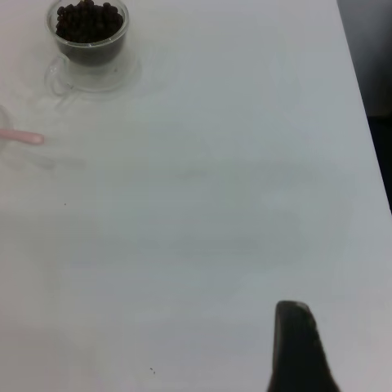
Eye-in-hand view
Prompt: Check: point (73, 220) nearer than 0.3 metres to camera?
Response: nope

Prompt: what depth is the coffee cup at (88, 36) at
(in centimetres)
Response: approx. 54.6 centimetres

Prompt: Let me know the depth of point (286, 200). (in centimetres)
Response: approx. 51.0 centimetres

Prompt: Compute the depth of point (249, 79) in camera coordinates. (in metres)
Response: approx. 0.585 metres

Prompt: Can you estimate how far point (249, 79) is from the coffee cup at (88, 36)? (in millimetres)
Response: approx. 187 millimetres

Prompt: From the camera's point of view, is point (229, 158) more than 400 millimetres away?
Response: yep

